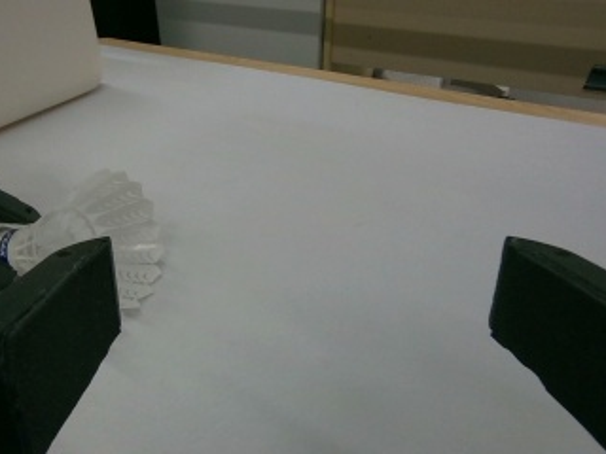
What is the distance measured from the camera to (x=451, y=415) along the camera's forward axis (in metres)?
0.155

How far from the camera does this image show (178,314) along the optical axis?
7.35 inches

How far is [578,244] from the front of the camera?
0.237 metres

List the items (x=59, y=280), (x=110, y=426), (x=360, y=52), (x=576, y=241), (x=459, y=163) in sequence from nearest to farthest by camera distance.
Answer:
(x=59, y=280)
(x=110, y=426)
(x=576, y=241)
(x=459, y=163)
(x=360, y=52)

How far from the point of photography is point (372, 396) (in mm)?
160

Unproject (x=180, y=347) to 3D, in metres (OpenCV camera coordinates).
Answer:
(-0.053, 0.052, 0.173)

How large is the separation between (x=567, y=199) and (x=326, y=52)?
137.7 centimetres

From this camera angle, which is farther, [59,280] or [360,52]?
[360,52]

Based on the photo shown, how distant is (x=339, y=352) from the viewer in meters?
0.175

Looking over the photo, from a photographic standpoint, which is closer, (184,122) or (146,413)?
(146,413)

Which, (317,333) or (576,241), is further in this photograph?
(576,241)

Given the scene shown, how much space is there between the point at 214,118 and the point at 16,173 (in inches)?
6.50

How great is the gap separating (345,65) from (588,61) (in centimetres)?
72.6

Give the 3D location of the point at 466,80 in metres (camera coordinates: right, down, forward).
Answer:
(0.526, -0.475, 1.374)

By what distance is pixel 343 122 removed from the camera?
363 millimetres

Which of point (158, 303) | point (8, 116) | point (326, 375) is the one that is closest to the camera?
point (326, 375)

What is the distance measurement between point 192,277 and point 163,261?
0.021 metres

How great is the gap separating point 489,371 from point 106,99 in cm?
40.2

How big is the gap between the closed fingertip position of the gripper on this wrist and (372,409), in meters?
0.080

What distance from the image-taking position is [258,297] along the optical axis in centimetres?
19.7

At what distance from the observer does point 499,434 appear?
0.495 feet

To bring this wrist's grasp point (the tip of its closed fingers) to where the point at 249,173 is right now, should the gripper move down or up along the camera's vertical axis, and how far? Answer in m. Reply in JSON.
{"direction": "up", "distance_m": 0.045}

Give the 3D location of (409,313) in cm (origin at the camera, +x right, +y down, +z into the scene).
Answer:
(4.9, 4.0, 19.4)

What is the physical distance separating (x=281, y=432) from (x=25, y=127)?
0.349 m

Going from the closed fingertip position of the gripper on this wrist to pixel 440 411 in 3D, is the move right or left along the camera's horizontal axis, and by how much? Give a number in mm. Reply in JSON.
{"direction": "right", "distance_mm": 51}

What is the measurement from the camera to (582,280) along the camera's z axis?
76 mm

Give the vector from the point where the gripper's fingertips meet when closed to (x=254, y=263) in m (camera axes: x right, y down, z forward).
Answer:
(-0.025, 0.013, 0.104)
